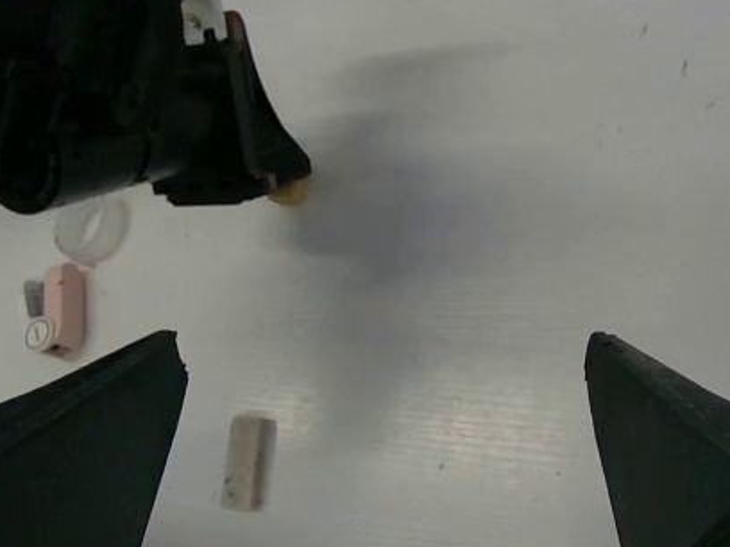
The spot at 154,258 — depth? Around 0.509 m.
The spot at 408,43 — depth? Around 0.474 m.
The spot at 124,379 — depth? Around 0.123 m.
